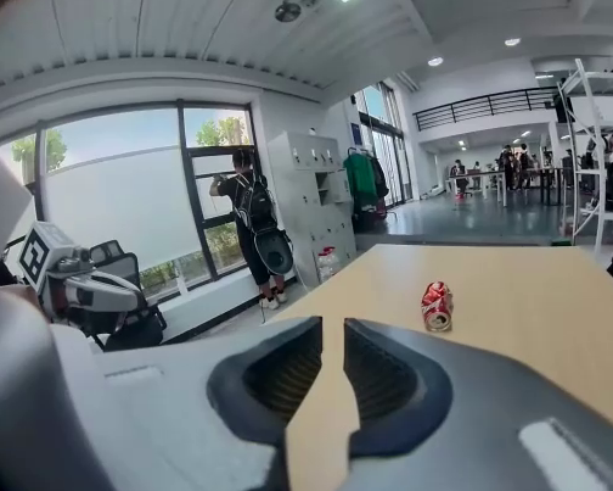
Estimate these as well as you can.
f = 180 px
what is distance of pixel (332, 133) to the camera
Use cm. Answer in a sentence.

Relative to the camera, pixel (332, 133) sits at a depth of 266.4 centimetres.

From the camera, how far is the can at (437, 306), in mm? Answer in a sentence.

From where the picture was taken, the can at (437, 306) is about 325 millimetres away.

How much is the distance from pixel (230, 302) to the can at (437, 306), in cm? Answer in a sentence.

A string stretched from pixel (230, 302) to the can at (437, 306) would measure 205.6 centimetres.

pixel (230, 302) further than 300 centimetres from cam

Nope.

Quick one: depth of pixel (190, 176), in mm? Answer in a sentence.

Looking through the camera, pixel (190, 176) is about 1810 millimetres away.

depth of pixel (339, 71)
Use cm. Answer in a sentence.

In this image, the depth of pixel (339, 71) is roughly 185.8 centimetres.

